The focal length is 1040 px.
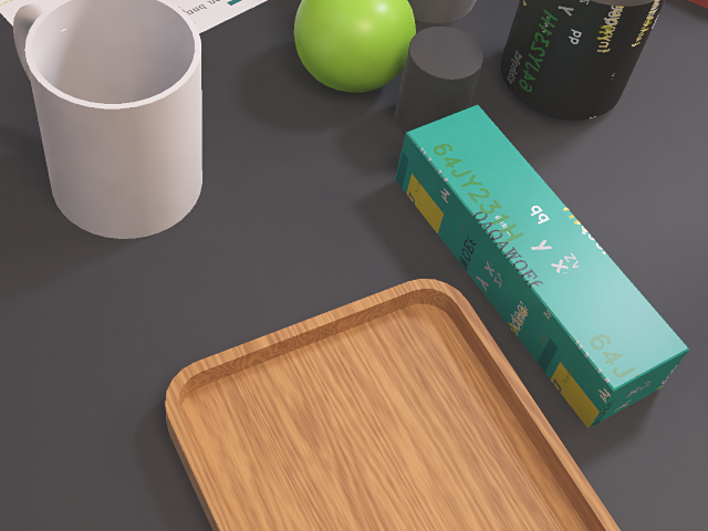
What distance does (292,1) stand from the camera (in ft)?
2.19

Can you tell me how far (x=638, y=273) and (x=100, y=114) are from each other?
0.30 metres

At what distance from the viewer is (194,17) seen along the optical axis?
2.130 ft

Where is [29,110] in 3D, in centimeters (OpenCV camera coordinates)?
(-18.6, -8.9, 59.0)

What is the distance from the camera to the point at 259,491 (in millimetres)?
472

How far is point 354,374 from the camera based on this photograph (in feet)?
1.68

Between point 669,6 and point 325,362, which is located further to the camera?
point 669,6

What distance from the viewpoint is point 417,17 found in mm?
669

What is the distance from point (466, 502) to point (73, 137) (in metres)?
0.25

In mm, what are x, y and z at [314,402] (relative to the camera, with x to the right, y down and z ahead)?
(-19, 66, 501)

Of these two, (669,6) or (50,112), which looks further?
(669,6)

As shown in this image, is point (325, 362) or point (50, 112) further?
point (325, 362)

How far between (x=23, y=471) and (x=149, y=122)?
0.17 metres

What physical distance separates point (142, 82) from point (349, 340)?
0.595ft

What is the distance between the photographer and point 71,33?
51.9cm

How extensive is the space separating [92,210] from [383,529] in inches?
8.54

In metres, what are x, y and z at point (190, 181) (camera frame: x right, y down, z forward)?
(-0.086, -0.044, 0.544)

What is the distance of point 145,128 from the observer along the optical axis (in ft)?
1.59

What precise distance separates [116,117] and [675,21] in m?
0.41

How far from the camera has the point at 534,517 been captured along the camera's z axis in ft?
1.58

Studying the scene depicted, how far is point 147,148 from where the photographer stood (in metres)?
0.49

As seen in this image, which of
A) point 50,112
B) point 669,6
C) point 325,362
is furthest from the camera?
point 669,6

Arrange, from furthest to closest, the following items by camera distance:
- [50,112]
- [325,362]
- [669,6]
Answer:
[669,6] > [325,362] > [50,112]
